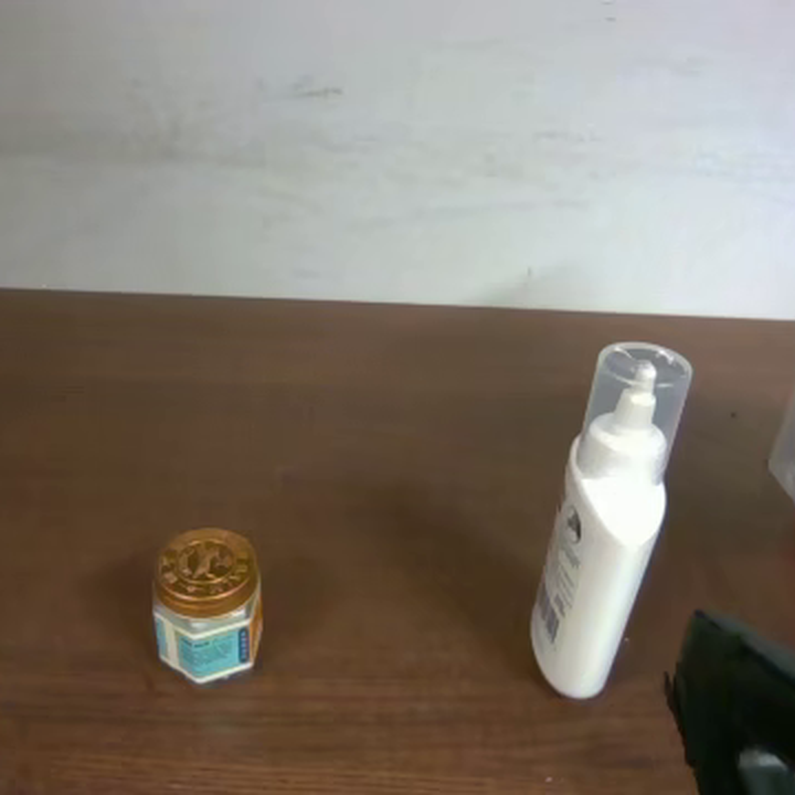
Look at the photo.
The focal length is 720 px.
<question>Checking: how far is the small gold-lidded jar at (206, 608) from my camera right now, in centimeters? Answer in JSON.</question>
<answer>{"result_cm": 26.4}</answer>
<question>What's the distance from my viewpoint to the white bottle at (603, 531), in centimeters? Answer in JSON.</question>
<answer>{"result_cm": 23.8}</answer>
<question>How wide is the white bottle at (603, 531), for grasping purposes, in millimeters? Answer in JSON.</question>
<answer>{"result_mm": 34}</answer>
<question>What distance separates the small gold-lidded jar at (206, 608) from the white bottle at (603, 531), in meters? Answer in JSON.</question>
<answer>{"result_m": 0.143}</answer>
